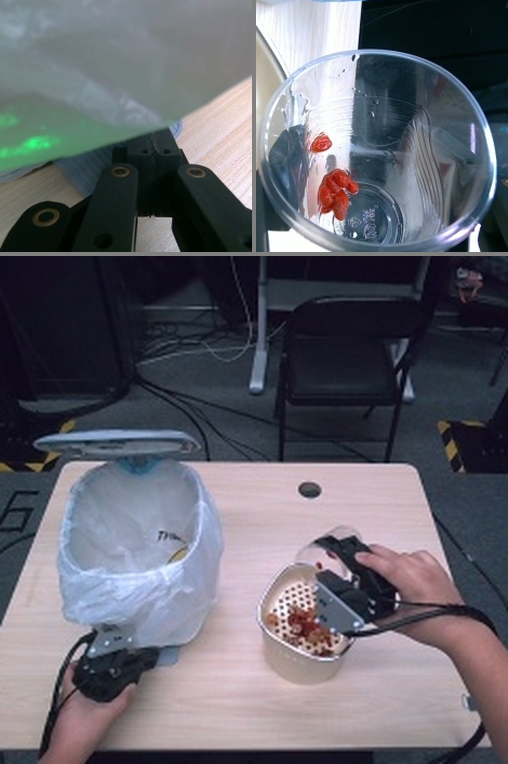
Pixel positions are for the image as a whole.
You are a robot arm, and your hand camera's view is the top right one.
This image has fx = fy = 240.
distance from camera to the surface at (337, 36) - 48.2cm.
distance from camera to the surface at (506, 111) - 215.4cm.
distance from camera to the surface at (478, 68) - 177.3cm.
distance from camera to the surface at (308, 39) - 38.7cm.
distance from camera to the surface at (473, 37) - 160.0cm.
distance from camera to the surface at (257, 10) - 28.1cm.
